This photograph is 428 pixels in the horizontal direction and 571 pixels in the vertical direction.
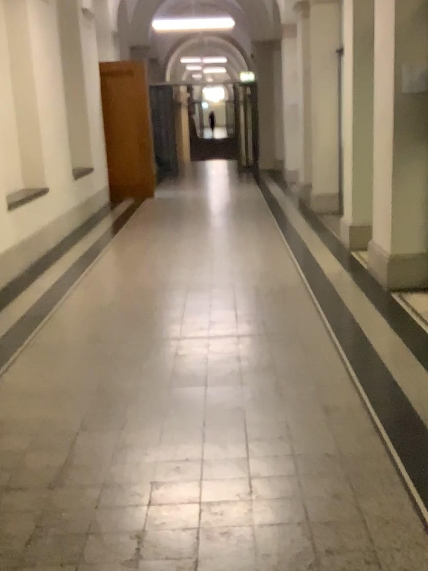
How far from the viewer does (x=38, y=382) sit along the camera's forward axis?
465 cm

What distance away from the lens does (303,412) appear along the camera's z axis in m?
3.97

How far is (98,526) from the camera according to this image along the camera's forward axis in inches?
116

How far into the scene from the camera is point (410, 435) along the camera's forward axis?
364cm

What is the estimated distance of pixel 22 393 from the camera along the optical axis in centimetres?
448

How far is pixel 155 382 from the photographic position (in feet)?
14.9

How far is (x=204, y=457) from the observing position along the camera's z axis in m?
3.50
